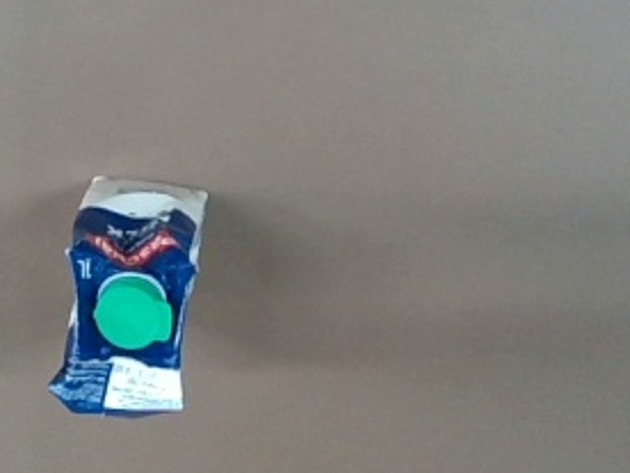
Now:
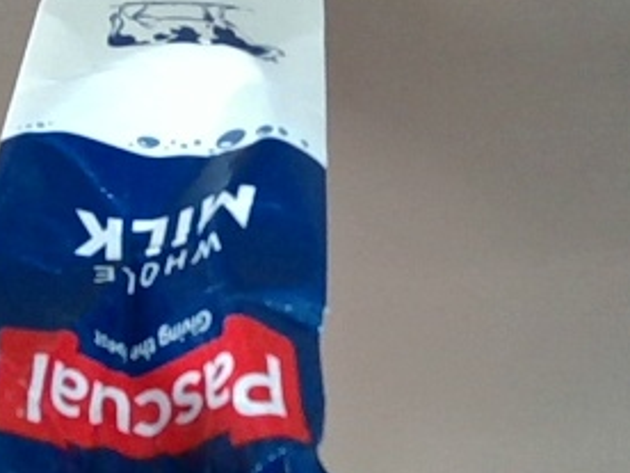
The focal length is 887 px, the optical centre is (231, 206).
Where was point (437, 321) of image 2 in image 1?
[107, 457]
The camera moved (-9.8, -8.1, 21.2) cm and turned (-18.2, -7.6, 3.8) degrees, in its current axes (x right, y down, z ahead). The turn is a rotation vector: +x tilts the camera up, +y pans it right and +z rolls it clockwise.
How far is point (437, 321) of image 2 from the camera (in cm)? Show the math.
Same point in image 1: (107, 457)
Lens distortion: small
Corrected for the turn = (107, 457) rotated by (18.2, 7.6, -3.8) degrees = (236, 171)
Disparity in x = 236 − 437 = -201 px
Pixels from centre = 236 − 231 = 5 px
Depth = (focal length × move right − pixels from centre × move ahead) ÷ disparity = (887 × (-9.8) − 5 × 21.2) ÷ (-201) = (-8692.6 − 106) ÷ (-201) = -8798.6 ÷ (-201) = 43.8 cm
